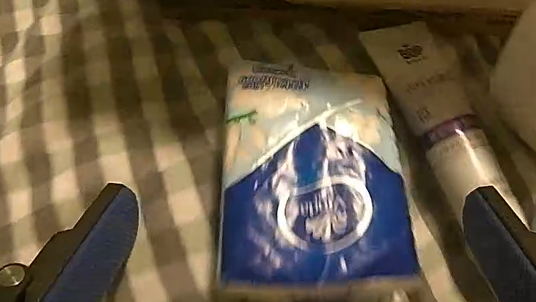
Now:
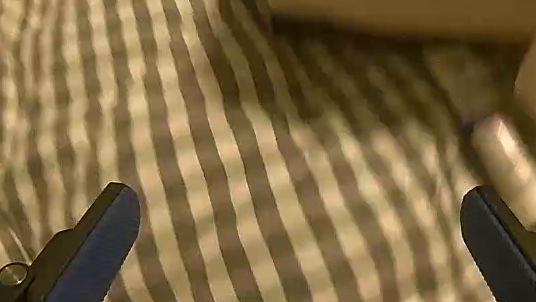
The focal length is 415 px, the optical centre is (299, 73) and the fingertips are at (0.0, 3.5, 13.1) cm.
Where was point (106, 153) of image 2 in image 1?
out of view
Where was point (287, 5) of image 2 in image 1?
out of view
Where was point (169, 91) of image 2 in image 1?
[13, 98]
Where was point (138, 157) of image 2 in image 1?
out of view
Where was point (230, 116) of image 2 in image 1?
[73, 129]
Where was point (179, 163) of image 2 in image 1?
[7, 200]
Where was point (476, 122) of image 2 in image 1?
[435, 130]
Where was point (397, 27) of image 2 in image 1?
out of view
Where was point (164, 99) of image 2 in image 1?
[5, 109]
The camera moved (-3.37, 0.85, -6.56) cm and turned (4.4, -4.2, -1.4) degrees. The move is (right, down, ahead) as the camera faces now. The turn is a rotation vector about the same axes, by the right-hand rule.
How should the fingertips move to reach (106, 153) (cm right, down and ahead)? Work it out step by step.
Same point in image 1: out of view, so can't triangulate
Depth by eye ~ 17.5 cm
Right of the camera ~ -9.0 cm
Down from the camera ~ 3.7 cm
From the fingertips = (right, down, depth) - fingertips = (-9.0, 3.7, 17.5) - (0.0, 3.5, 13.1) = (-9.0, 0.2, 4.4) cm
Would the fingertips close on that exact spot? no
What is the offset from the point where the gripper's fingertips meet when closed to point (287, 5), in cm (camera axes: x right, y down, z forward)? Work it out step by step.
Same point in image 1: out of view, so can't triangulate
Depth by eye ~ 22.5 cm
Right of the camera = (x - centre x) * depth / focal length = (287 - 299) * 22.5 / 415 = -0.7 cm
Down from the camera = (y - centre y) * depth / focal length = (5 - 73) * 22.5 / 415 = -3.7 cm
From the fingertips = (right, down, depth) - fingertips = (-0.7, -3.7, 22.5) - (0.0, 3.5, 13.1) = (-0.7, -7.2, 9.4) cm
Would the fingertips close on that exact spot? no
